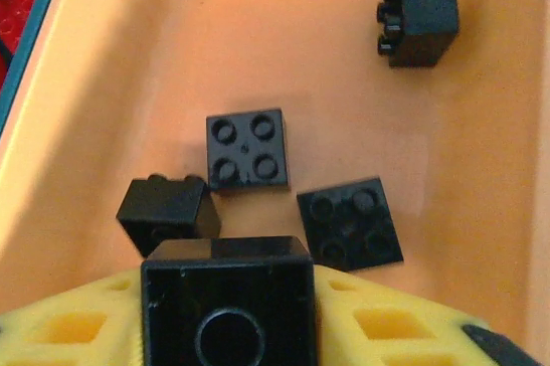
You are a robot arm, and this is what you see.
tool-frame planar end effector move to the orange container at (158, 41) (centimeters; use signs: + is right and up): (-3.5, 2.9)
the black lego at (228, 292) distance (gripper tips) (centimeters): 2.0
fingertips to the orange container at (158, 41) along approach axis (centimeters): 13.1
